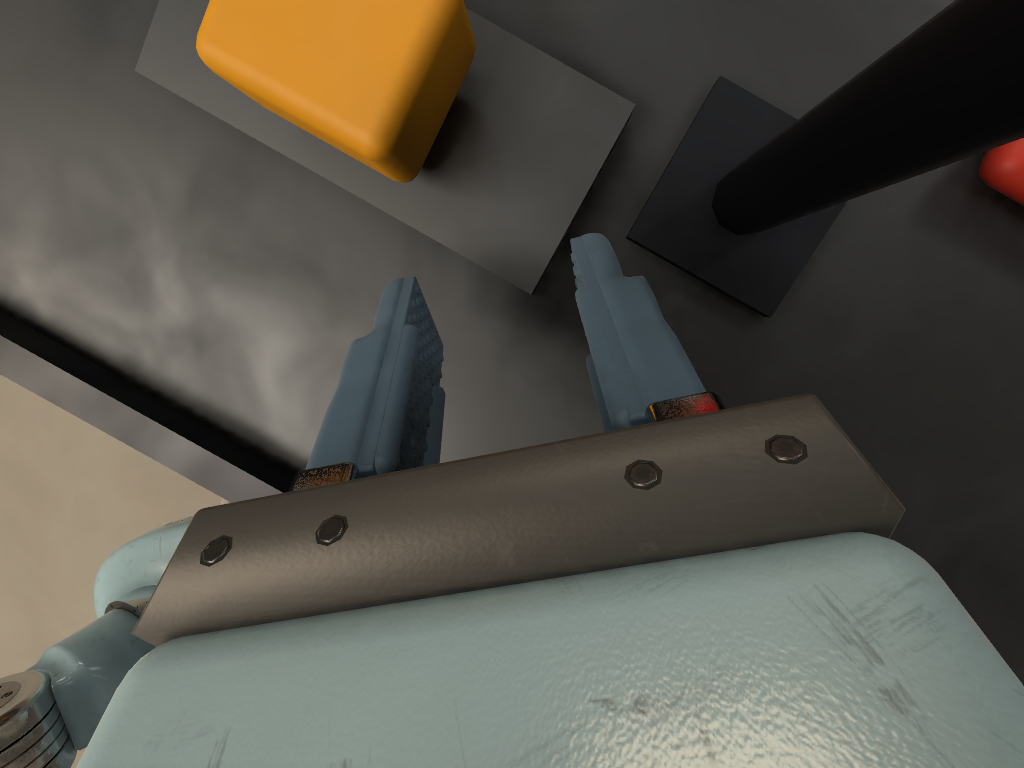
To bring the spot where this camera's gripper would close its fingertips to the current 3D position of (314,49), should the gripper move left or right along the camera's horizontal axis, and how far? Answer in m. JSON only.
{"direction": "left", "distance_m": 0.047}

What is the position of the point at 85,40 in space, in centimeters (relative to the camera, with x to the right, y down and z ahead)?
(-16.3, -13.1, 18.2)

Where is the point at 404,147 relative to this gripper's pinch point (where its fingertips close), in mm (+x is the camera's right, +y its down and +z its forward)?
(-27, -39, -16)

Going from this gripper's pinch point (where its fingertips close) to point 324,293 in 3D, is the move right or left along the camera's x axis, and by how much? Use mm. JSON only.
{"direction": "left", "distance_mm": 72}

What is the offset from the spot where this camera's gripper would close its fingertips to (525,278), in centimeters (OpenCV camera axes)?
(0.8, -0.9, 1.7)

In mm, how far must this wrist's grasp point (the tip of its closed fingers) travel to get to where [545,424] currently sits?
62

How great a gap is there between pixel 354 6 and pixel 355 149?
0.108ft

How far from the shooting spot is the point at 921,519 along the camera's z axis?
185mm

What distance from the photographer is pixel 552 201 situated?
0.163 m

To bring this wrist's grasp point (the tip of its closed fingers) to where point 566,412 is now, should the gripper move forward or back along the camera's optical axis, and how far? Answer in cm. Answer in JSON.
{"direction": "forward", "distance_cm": 3.9}

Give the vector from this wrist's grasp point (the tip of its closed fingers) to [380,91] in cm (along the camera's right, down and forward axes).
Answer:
(-3.1, -4.7, -2.9)

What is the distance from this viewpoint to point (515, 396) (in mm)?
190

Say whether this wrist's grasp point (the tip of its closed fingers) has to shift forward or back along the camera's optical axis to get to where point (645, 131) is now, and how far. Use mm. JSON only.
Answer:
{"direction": "forward", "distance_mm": 20}

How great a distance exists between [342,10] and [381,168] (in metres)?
0.037

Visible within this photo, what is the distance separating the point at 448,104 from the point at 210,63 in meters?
0.064

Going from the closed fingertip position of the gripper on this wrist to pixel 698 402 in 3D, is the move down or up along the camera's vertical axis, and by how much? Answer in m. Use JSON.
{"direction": "down", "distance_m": 0.031}

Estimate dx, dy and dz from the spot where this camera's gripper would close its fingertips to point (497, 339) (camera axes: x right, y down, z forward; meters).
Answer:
(-0.003, 0.010, 0.036)

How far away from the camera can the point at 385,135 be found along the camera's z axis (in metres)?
0.126

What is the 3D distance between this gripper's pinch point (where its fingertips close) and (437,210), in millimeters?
43

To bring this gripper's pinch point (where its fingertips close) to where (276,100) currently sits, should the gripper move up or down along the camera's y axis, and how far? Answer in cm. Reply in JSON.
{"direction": "up", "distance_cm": 4.8}
